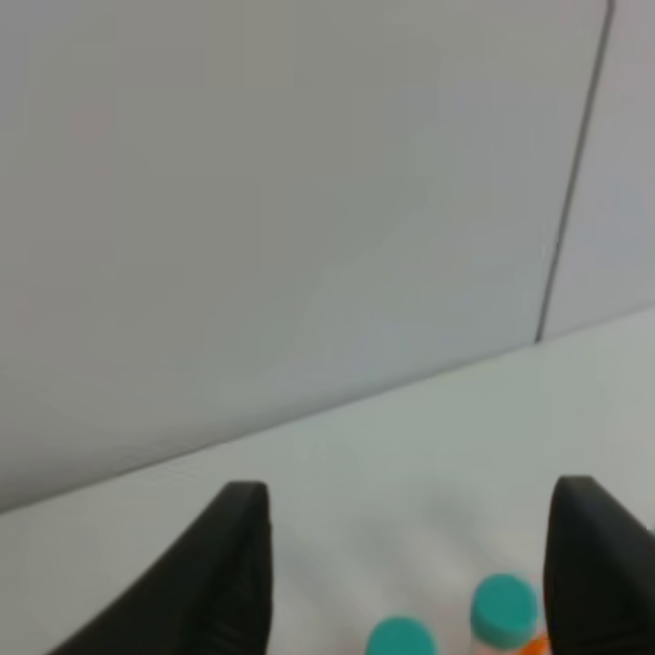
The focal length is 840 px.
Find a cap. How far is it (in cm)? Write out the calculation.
Pixel: (399, 640)
Edge pixels: (370, 639), (432, 639)
Size in pixels = 432 - 370 = 62 px
Real size: about 1.8 cm
Depth = focal length * real size / size in pixels = 840 * 1.8 / 62 = 24.4 cm
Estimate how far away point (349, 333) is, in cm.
46.5
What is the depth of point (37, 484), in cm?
43.6
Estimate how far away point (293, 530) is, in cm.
43.1
